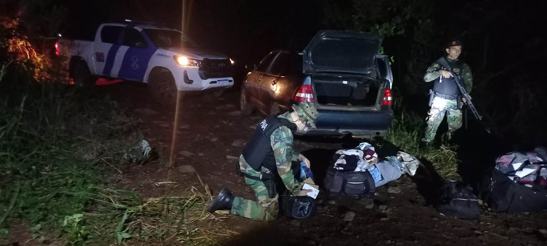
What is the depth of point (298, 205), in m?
4.246
